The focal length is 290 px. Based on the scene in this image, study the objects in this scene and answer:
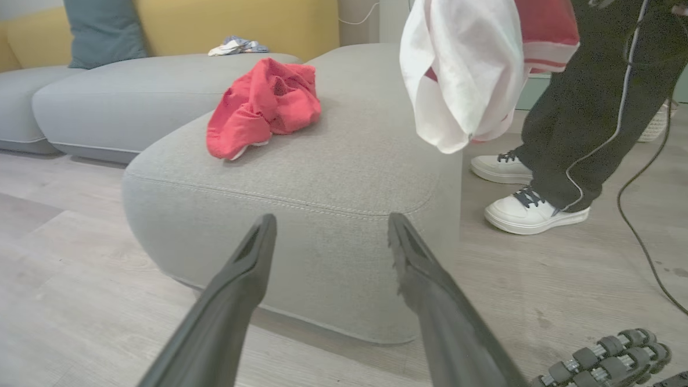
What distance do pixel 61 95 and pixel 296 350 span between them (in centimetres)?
135.9

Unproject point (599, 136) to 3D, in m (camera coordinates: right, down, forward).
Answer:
(0.537, -0.119, 0.584)

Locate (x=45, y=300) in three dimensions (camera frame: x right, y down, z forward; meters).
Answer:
(-0.741, 0.268, 0.662)

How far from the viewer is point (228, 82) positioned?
2.837 feet

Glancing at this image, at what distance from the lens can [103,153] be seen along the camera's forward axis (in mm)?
1150

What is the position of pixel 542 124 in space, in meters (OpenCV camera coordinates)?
(0.529, -0.186, 0.751)

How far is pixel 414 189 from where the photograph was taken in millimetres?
359

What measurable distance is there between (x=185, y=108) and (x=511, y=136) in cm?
123.5

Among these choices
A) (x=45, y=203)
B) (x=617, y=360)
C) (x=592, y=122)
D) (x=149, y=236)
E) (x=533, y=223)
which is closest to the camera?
(x=617, y=360)

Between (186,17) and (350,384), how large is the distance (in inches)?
63.70

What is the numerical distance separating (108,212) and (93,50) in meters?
1.018

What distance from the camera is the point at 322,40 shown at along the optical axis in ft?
4.158

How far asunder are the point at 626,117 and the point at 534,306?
41.7cm

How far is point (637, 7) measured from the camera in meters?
0.431

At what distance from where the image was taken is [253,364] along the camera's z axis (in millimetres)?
530

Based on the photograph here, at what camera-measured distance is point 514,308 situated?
1.940 feet

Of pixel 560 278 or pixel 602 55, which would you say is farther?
pixel 560 278

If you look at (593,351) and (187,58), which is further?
(187,58)

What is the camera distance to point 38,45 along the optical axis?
1.676 m

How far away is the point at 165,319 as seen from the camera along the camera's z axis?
2.014 feet

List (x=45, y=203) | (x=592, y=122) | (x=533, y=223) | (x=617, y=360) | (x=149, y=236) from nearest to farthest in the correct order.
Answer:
(x=617, y=360)
(x=149, y=236)
(x=592, y=122)
(x=533, y=223)
(x=45, y=203)

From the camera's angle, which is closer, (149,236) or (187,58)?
(149,236)

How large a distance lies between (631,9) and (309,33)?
1.064 meters
